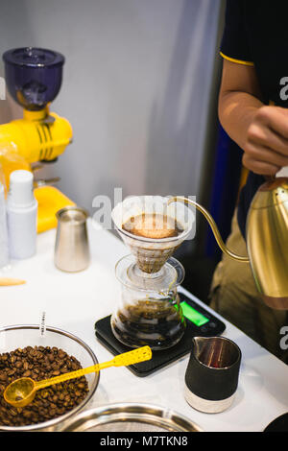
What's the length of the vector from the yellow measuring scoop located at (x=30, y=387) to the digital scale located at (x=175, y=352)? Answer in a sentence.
As the crow flies, the yellow measuring scoop located at (x=30, y=387) to the digital scale located at (x=175, y=352) is 17.8 cm.
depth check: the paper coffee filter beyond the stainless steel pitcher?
No.
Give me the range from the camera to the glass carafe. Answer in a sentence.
The estimated depth of the glass carafe from the camera is 85.9 cm.
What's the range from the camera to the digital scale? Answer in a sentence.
The distance between the lens and the digital scale is 85.9 cm.
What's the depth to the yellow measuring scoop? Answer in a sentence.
The camera is separated from the yellow measuring scoop by 79.4 cm.
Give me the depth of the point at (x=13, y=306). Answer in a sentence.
The camera sees the point at (x=13, y=306) at a depth of 93.5 cm.
